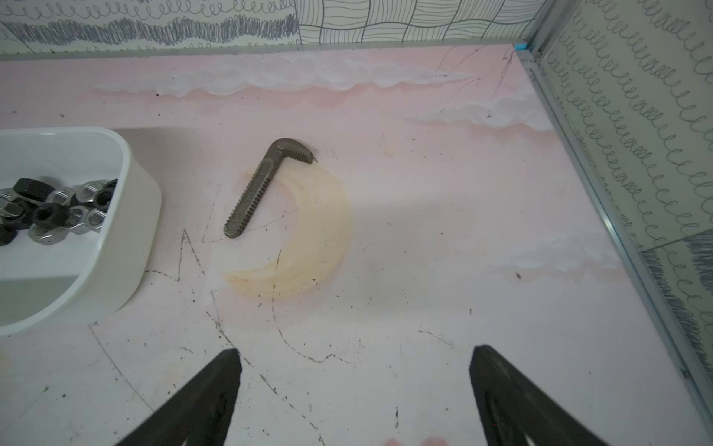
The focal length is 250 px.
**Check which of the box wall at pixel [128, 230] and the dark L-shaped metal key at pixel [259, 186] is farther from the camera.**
dark L-shaped metal key

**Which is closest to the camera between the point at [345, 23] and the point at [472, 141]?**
point at [472, 141]

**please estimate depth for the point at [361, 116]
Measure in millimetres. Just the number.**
337

